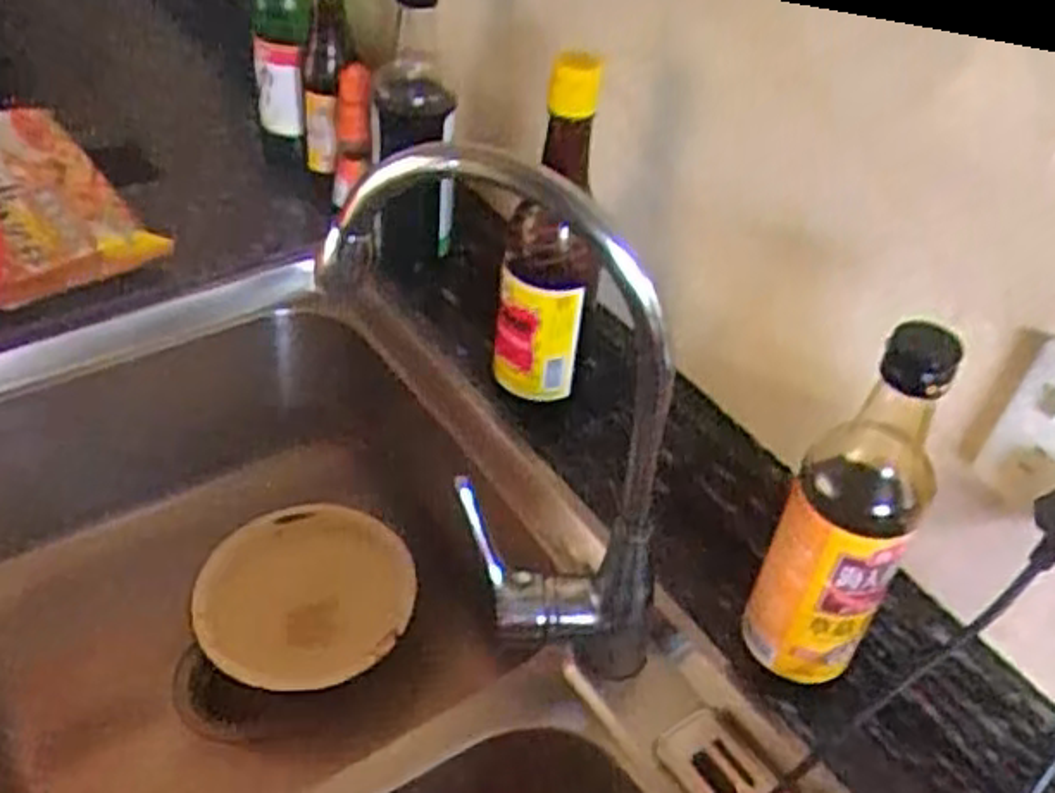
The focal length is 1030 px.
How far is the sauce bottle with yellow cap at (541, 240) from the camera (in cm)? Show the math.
Opposite edges: (571, 51), (536, 402)
True size: about 22.8 cm
Apparent size = sqrt((571 - 536)^2 + (402 - 51)^2) = 353 px
Depth = focal length * true size / apparent size = 1030 * 22.8 / 353 = 66.5 cm
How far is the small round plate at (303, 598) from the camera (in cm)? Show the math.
Opposite edges: (190, 595), (417, 595)
True size: about 18.3 cm
Apparent size = 417 - 190 = 227 px
Depth = focal length * true size / apparent size = 1030 * 18.3 / 227 = 83.0 cm
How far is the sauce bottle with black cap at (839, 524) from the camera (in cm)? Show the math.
Opposite edges: (944, 325), (772, 673)
True size: about 19.4 cm
Apparent size = sqrt((944 - 772)^2 + (673 - 325)^2) = 388 px
Depth = focal length * true size / apparent size = 1030 * 19.4 / 388 = 51.5 cm
